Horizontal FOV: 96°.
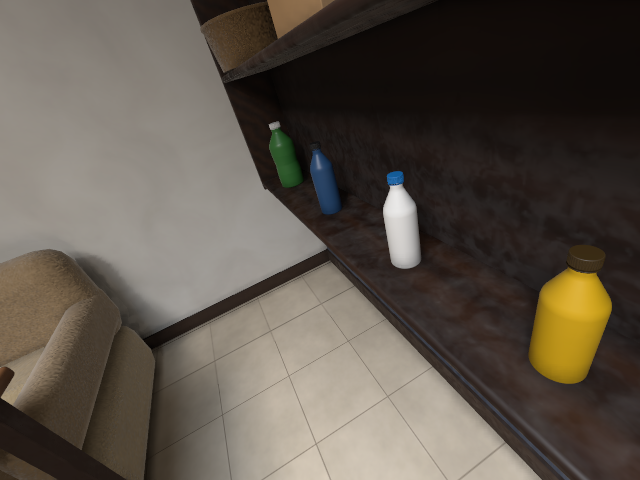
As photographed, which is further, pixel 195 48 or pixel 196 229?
pixel 196 229

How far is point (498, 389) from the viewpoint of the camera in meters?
0.402

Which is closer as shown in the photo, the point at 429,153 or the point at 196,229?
the point at 429,153

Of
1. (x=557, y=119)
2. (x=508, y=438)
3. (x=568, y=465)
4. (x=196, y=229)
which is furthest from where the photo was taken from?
(x=196, y=229)

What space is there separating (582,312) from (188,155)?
156.6 centimetres

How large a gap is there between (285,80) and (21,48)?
994mm

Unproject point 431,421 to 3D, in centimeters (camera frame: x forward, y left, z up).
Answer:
(104.9, -40.9, -66.6)

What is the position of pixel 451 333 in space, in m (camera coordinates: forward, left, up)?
(0.493, -0.227, -0.161)

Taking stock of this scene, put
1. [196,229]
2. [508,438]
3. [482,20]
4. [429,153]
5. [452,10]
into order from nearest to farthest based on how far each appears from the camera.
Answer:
[482,20] < [452,10] < [429,153] < [508,438] < [196,229]

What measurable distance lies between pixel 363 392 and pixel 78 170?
159.7cm

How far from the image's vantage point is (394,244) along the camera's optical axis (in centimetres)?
63.0

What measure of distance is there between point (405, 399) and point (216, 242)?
4.131 feet

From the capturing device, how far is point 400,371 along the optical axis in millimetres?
1236

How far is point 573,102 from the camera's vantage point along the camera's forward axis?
354mm

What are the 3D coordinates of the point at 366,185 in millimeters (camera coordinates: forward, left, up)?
(943, -154, 180)

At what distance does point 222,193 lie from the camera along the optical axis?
1587 mm

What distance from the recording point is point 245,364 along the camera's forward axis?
4.861ft

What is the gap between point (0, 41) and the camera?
41.48 inches

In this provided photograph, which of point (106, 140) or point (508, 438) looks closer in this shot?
point (508, 438)

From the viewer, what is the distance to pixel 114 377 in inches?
47.68

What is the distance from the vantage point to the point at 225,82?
1251 millimetres

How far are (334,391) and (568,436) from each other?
1.019 m

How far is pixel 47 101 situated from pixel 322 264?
5.270 feet
